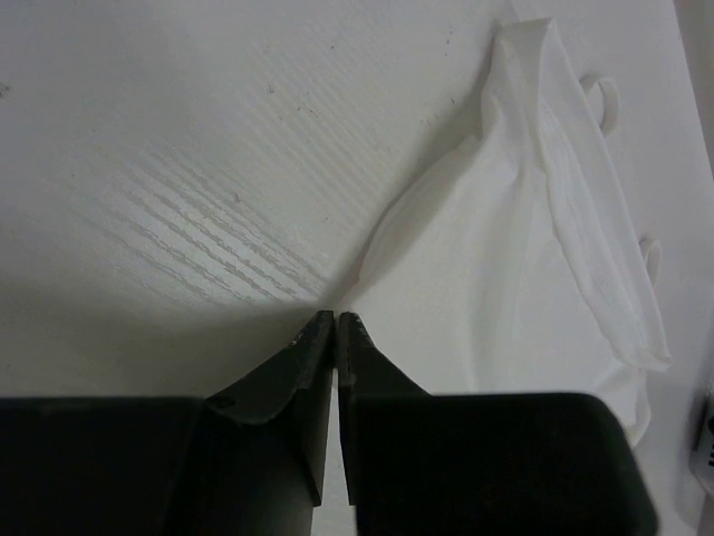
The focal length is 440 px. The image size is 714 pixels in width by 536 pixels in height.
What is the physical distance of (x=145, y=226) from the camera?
11.4 centimetres

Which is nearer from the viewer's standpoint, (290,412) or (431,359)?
(290,412)

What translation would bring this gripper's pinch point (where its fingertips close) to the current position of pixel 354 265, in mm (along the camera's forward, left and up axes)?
(11, -7, 20)

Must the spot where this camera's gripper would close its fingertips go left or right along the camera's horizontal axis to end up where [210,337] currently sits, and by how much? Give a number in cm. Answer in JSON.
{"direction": "left", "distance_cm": 3.6}

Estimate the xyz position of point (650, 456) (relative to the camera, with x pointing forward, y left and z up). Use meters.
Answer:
(0.437, -0.307, -0.185)

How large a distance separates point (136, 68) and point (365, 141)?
0.077 metres

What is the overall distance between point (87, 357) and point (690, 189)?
1.730ft

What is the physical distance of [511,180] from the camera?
20.8cm

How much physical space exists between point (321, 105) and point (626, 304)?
0.278 metres

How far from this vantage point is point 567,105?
22.4 centimetres

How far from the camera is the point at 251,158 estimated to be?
0.131m

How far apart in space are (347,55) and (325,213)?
55 mm

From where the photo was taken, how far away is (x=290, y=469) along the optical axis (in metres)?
0.063

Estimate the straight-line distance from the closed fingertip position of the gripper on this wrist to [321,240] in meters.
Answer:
0.028

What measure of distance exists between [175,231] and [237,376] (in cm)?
4.8

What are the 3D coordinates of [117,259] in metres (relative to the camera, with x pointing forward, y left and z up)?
(0.110, 0.059, 0.004)

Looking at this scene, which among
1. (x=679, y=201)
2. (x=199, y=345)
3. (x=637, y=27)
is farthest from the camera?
(x=679, y=201)

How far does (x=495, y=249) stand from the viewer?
207 millimetres

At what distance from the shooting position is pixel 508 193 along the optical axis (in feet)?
0.683

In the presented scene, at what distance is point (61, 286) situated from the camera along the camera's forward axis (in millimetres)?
103

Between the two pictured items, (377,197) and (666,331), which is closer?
(377,197)

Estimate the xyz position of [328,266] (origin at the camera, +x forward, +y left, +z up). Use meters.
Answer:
(0.153, 0.007, 0.003)

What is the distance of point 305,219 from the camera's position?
145 millimetres

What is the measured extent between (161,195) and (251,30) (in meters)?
0.056

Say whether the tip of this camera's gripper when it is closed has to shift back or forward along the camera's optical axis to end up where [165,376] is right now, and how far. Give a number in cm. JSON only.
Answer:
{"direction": "back", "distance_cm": 2.9}

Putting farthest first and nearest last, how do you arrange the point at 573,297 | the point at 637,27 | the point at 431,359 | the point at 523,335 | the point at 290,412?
1. the point at 637,27
2. the point at 573,297
3. the point at 523,335
4. the point at 431,359
5. the point at 290,412

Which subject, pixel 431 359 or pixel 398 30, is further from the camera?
pixel 431 359
